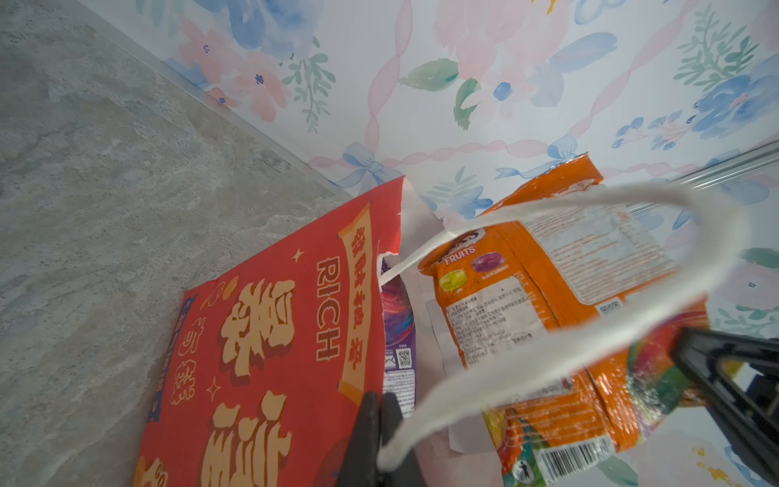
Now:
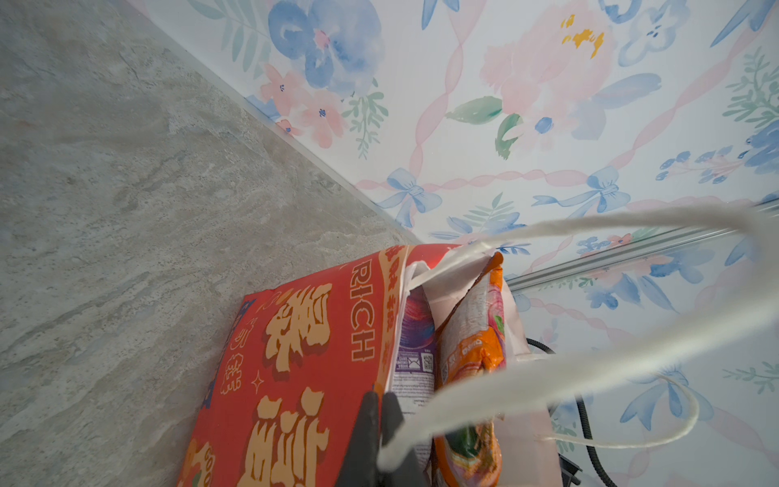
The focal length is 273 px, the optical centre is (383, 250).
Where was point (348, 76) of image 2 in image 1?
[283, 35]
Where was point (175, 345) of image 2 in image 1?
[72, 360]
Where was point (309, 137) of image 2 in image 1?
[248, 108]
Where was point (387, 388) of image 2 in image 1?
moved
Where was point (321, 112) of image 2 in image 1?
[258, 79]
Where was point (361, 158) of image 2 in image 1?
[311, 133]
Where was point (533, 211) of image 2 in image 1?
[496, 184]
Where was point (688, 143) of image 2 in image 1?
[641, 109]
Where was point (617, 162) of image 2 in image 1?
[575, 130]
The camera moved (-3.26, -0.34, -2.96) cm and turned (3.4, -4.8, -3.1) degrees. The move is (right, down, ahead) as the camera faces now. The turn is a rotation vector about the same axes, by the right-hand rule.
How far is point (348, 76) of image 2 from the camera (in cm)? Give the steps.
Match in image 1: (283, 35)
Lens distortion: small, but non-square pixels can throw off triangulation
Estimated depth ≈ 41.3 cm
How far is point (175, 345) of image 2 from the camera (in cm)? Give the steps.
Match in image 1: (72, 360)
Lens distortion: small
Without the rotation = (72, 360) rotated by (-3.4, 4.8, 3.1) degrees = (109, 353)
Disparity in x = 109 − 175 = -66 px
Pixels from centre = 109 − 383 = -274 px
Depth = (focal length × move right − pixels from centre × move ahead) ÷ disparity = (273 × (-3.26) − (-274) × (-2.96)) ÷ (-66) = (-889.98 − 811.04) ÷ (-66) = -1701.02 ÷ (-66) = 25.8 cm
